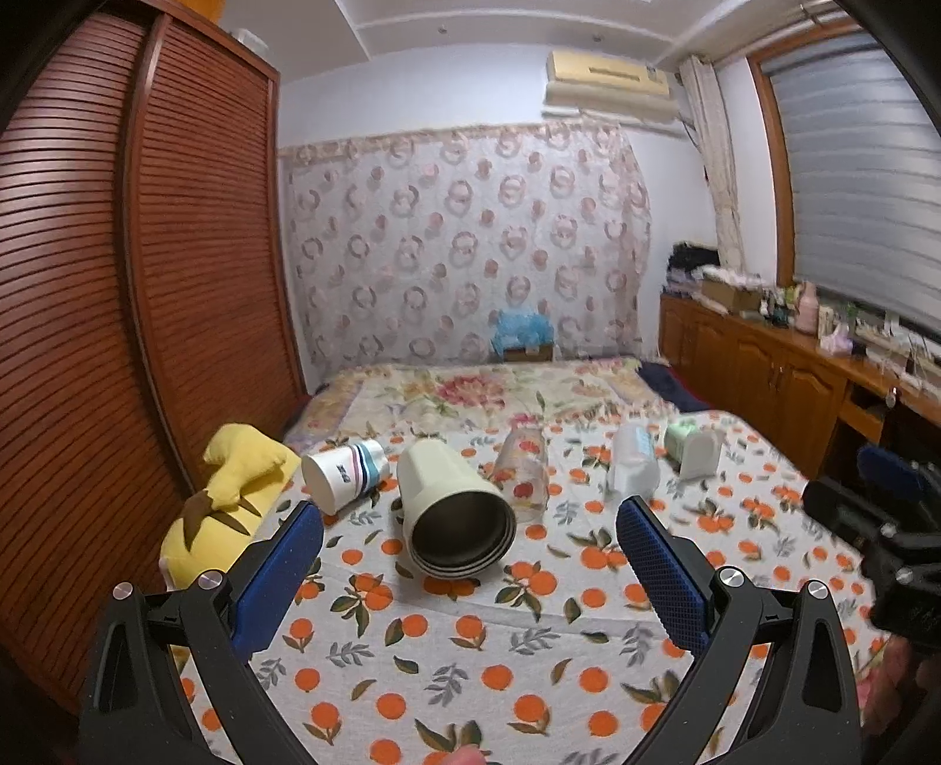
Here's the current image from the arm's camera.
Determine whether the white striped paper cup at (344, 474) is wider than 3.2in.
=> no
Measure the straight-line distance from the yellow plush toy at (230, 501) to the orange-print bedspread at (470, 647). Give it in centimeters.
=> 47
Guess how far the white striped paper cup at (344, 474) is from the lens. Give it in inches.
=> 14
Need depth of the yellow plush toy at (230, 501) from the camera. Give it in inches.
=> 19
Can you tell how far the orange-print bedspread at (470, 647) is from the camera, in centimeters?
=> 22
